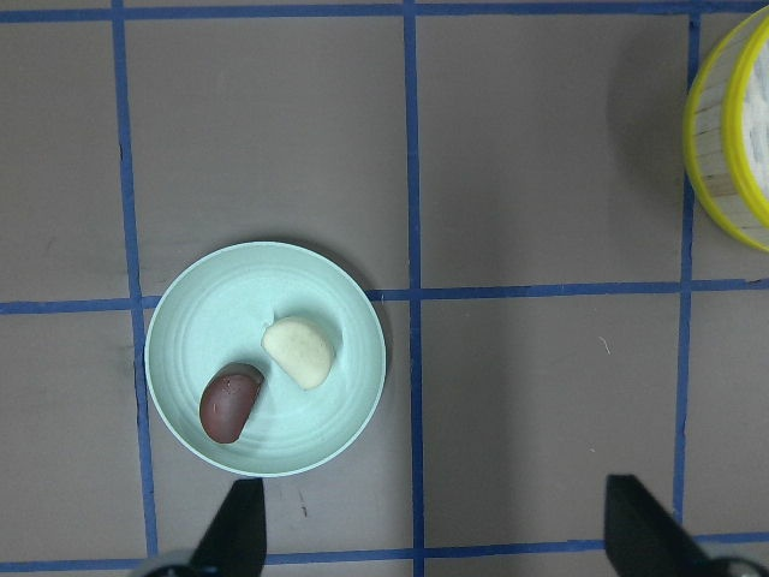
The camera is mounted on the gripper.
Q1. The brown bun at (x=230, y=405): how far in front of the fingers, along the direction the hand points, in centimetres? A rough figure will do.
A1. Approximately 28 centimetres

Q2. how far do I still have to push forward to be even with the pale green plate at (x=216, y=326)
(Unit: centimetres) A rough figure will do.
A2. Approximately 32 centimetres

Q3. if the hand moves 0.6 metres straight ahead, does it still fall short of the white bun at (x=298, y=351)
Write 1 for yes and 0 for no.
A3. 0

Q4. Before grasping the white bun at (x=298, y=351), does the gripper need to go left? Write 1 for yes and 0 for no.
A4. 1

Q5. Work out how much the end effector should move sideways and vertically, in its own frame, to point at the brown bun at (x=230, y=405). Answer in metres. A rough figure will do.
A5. Left: 0.14 metres; down: 0.07 metres

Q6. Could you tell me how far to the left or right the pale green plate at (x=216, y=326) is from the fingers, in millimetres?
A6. Left: 161 millimetres

